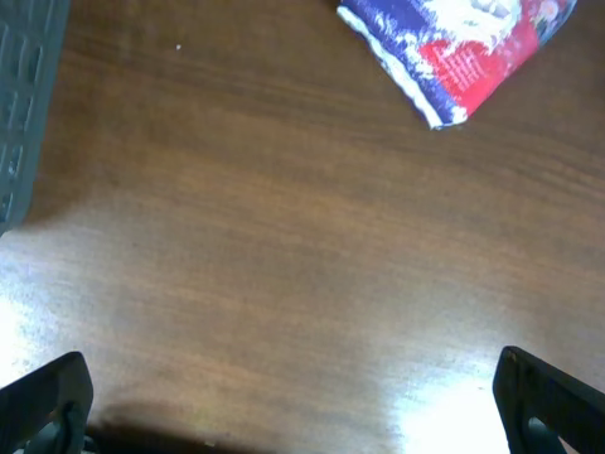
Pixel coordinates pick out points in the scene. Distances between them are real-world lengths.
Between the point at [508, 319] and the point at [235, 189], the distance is 11 inches.
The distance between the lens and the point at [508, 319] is 15 inches.
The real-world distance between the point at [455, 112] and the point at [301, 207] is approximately 6 inches.
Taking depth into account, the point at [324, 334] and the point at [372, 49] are 10 inches apart.
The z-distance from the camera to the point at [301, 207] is 14 inches.
